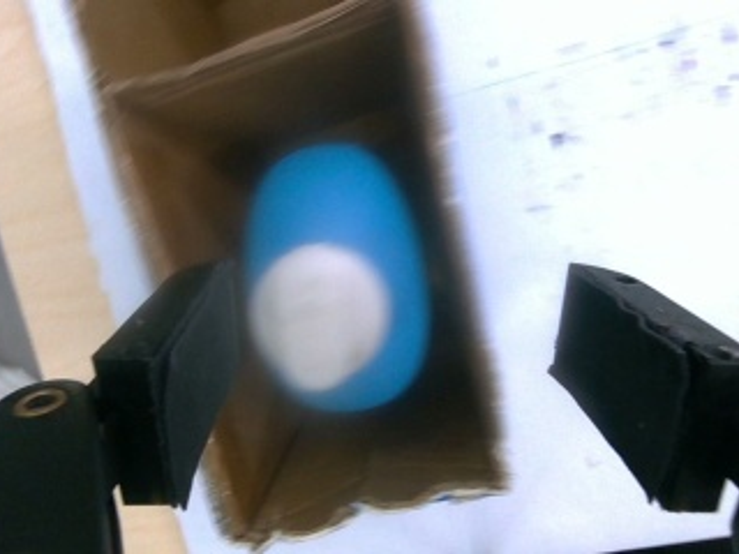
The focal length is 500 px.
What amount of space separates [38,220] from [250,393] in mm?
251

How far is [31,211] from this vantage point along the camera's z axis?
34.7 centimetres

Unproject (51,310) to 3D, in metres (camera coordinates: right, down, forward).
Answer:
(-0.233, 0.025, 0.356)

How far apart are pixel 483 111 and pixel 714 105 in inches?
4.97

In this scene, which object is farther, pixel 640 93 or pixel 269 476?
pixel 640 93

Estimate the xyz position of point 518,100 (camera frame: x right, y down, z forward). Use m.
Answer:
(0.086, -0.103, 0.296)

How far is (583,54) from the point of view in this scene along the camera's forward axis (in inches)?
11.42

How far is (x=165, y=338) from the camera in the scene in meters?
0.072

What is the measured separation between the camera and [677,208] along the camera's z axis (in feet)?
0.967

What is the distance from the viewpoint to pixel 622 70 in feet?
0.949

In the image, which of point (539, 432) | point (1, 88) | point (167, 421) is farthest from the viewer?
point (1, 88)

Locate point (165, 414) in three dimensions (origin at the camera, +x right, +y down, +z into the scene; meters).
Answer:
(-0.029, 0.019, 0.069)

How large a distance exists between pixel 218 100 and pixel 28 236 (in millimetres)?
252

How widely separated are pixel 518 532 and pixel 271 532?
0.210 metres

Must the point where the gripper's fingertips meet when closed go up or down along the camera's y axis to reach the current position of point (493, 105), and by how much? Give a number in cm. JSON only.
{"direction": "up", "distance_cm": 10.9}

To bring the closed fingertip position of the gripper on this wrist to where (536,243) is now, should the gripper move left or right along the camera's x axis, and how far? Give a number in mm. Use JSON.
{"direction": "right", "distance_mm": 95}

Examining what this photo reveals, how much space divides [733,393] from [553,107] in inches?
10.17

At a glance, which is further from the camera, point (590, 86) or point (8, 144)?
point (8, 144)

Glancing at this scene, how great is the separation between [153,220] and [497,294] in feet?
0.684

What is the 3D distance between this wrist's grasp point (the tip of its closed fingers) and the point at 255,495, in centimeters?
11.8

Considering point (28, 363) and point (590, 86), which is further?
point (28, 363)

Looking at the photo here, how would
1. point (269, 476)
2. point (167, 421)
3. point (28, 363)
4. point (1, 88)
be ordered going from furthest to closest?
1. point (28, 363)
2. point (1, 88)
3. point (269, 476)
4. point (167, 421)

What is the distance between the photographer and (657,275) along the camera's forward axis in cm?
30.0

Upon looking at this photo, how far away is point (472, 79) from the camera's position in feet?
0.972

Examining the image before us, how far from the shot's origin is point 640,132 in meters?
0.292

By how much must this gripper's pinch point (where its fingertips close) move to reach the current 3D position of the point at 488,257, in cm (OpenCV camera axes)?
(6.7, -1.9, 19.2)

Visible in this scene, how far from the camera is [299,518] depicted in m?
0.175
